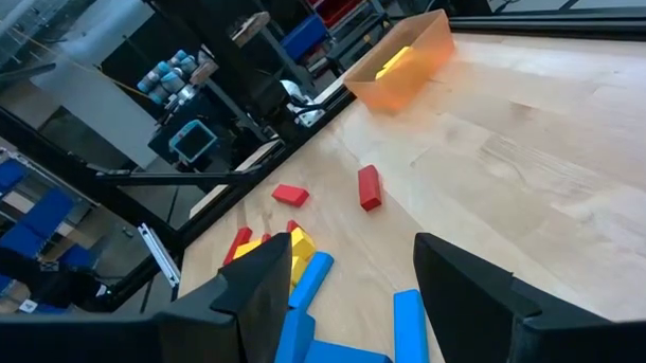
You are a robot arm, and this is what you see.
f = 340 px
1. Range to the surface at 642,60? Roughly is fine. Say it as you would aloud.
Fourteen inches.
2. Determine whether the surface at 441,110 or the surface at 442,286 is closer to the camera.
The surface at 442,286.
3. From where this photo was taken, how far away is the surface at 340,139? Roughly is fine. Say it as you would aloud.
Twenty-six inches.
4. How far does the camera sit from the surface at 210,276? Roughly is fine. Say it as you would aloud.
Twenty-four inches.
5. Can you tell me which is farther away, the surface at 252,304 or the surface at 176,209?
The surface at 176,209.
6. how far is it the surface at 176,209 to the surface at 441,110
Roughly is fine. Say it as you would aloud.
One hundred thirty-six inches.
